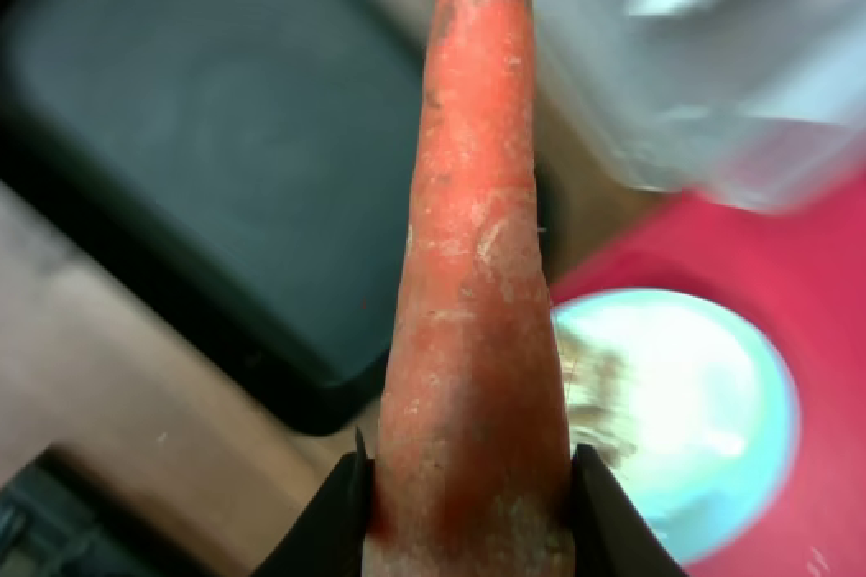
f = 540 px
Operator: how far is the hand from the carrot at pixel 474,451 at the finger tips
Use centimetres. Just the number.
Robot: 1.6
